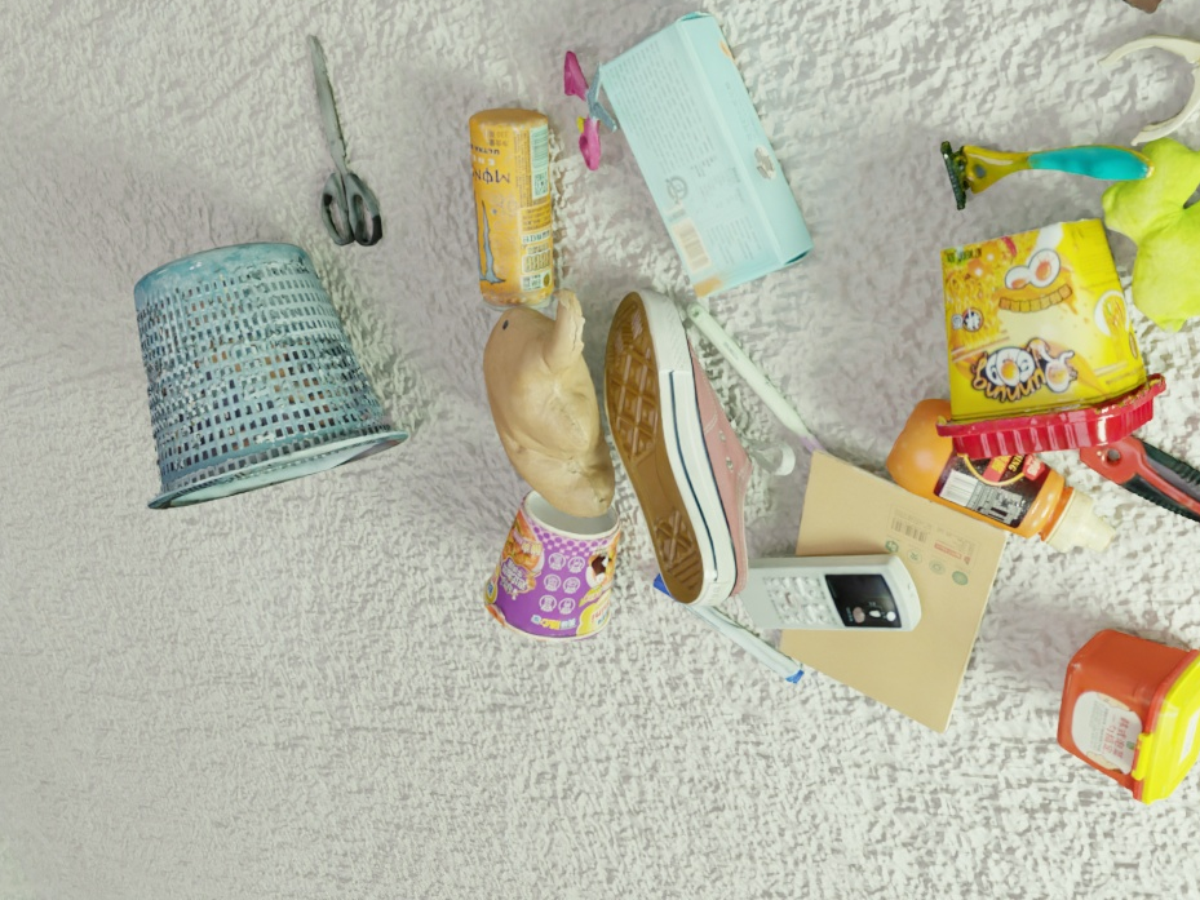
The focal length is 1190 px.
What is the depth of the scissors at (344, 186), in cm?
100.3
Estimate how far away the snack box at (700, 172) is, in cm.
79.5
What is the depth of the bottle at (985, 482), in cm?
77.0
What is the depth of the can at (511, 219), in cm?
89.9
